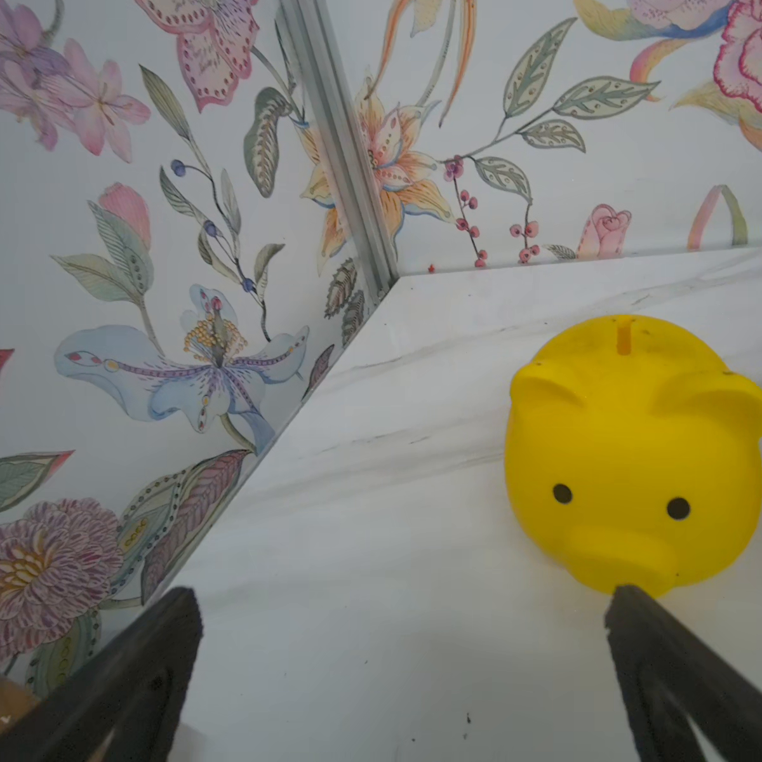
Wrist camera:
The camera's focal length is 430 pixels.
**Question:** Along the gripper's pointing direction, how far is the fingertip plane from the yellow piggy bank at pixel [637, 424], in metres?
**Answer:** 0.06 metres

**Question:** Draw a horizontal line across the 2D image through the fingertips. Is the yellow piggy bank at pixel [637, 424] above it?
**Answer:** yes

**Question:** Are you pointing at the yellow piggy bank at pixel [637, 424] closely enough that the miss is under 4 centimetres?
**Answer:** no

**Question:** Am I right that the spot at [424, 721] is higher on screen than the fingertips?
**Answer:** no

